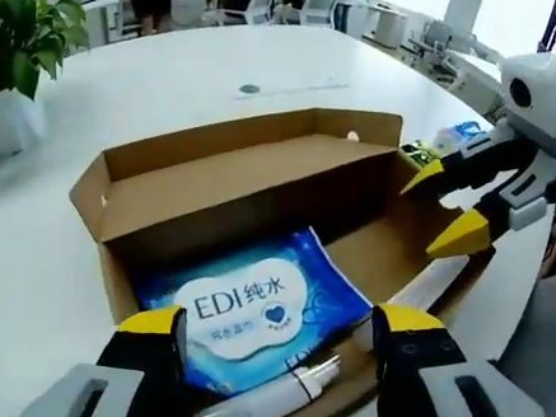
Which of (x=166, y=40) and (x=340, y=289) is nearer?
(x=340, y=289)

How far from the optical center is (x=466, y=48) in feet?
8.990

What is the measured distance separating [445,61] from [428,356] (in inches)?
166.61

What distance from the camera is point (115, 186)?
0.257 m

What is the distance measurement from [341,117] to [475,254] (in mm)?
238

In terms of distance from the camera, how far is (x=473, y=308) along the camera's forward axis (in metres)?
0.245

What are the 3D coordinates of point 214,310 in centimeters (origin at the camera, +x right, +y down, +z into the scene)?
(-5.0, 8.0, 19.6)

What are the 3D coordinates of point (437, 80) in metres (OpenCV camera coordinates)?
(2.354, -1.847, 3.125)

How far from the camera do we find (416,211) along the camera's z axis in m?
0.269

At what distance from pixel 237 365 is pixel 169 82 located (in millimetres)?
532

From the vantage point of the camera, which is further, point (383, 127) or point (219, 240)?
point (383, 127)

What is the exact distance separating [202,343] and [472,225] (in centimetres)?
20.2

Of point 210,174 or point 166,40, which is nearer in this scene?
point 210,174

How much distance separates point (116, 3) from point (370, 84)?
2950mm

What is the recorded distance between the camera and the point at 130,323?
81mm

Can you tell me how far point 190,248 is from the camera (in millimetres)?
204

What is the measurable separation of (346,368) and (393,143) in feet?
0.766

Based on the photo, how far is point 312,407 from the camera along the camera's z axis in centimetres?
14.6

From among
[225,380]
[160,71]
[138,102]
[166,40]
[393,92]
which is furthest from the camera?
[166,40]

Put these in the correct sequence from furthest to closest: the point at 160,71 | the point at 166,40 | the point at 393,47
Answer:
the point at 393,47 > the point at 166,40 > the point at 160,71

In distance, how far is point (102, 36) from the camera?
1927mm

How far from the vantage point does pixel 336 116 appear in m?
0.343

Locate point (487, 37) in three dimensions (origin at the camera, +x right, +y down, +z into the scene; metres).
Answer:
(3.540, -2.789, 2.745)
